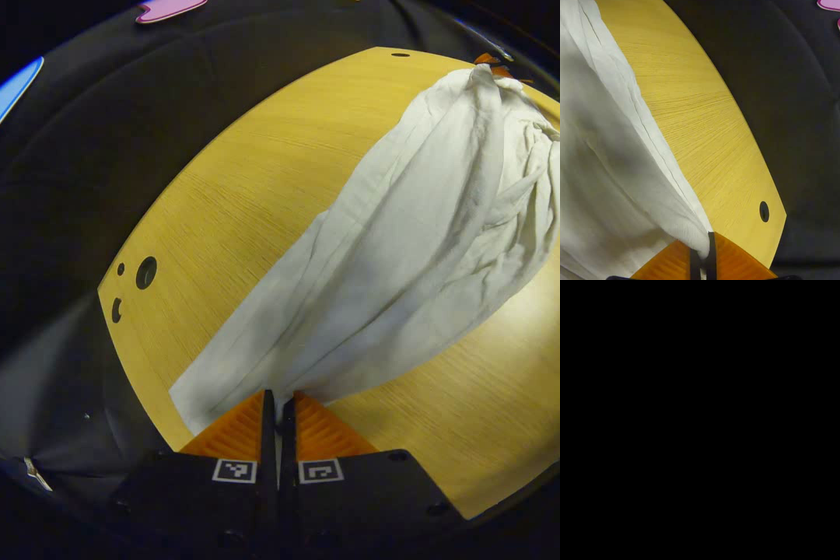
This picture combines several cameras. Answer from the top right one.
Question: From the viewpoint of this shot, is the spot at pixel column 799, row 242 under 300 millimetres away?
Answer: nope

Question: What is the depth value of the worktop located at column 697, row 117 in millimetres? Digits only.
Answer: 306

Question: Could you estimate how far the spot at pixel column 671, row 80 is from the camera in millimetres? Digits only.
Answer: 298

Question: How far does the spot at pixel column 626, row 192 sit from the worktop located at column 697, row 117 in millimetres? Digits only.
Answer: 192

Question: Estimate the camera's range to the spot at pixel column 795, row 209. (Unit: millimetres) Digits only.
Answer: 485

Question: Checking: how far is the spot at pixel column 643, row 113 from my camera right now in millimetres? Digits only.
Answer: 215

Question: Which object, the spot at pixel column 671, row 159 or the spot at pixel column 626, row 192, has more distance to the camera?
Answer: spot at pixel column 671, row 159

